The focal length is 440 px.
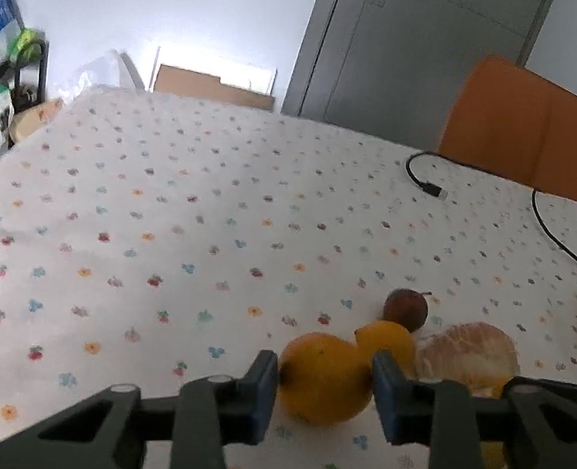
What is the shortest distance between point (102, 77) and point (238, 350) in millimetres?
1450

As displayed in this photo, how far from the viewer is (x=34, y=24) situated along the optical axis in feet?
4.67

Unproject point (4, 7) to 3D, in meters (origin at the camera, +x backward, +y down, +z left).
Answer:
(-1.246, -0.861, 1.092)

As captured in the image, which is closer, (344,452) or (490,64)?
(344,452)

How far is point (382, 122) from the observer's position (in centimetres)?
171.6

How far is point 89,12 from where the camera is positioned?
56.37 inches

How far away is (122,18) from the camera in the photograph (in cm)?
146.0

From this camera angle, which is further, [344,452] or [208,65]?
[208,65]

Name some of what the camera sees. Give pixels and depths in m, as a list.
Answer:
- large orange [326, 376]: 0.138 m

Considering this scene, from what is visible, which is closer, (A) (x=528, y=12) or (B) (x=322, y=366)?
(B) (x=322, y=366)

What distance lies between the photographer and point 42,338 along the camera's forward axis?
168 millimetres

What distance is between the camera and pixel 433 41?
1532 mm

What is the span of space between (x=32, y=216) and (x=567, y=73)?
1.68 meters

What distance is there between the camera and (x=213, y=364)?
7.28 inches

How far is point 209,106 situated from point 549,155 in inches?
25.30

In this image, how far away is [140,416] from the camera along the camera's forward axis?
0.09 meters

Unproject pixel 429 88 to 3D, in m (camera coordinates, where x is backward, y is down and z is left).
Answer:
(-1.638, -0.594, -0.554)

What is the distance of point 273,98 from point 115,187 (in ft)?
4.82
